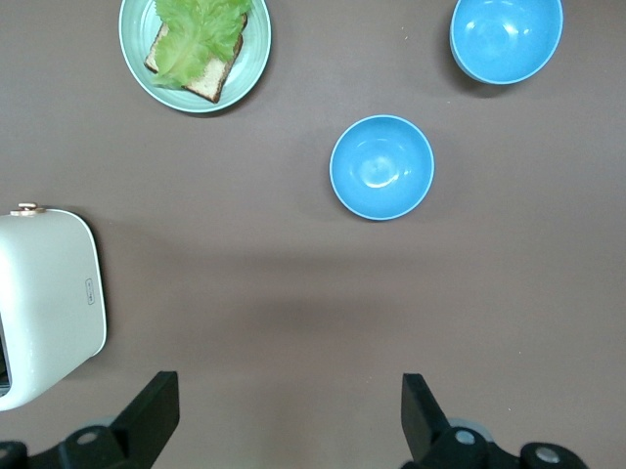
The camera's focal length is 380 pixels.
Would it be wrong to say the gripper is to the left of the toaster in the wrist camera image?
yes
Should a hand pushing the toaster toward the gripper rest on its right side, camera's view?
no
